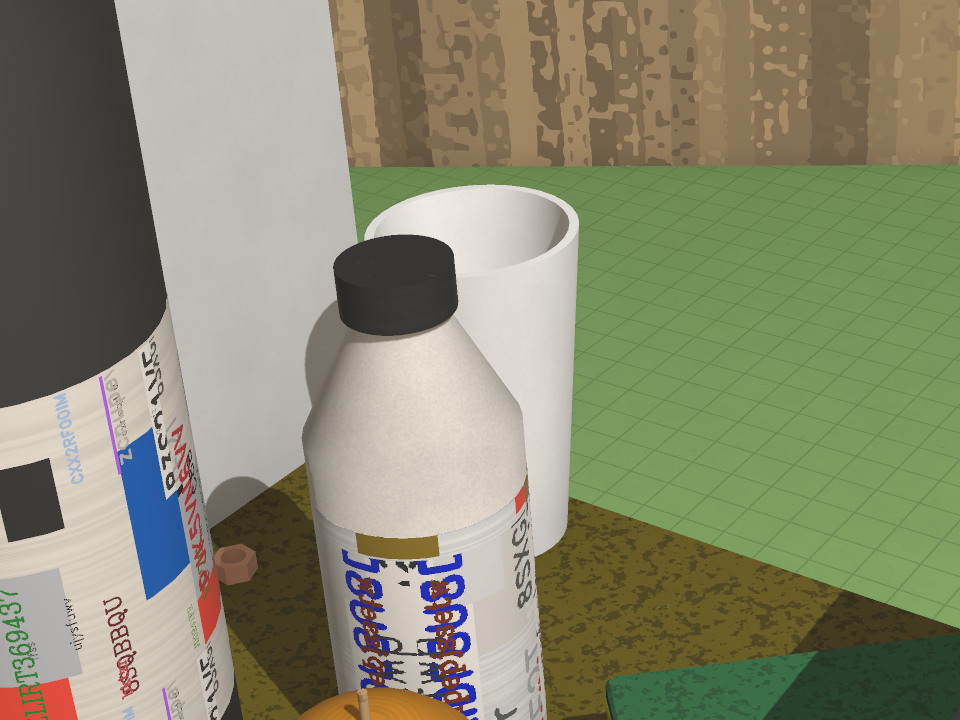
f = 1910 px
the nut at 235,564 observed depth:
626 millimeters
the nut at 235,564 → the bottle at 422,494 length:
171 millimeters
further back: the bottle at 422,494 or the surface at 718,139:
the surface at 718,139
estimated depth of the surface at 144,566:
463 millimeters
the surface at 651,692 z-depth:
507 millimeters
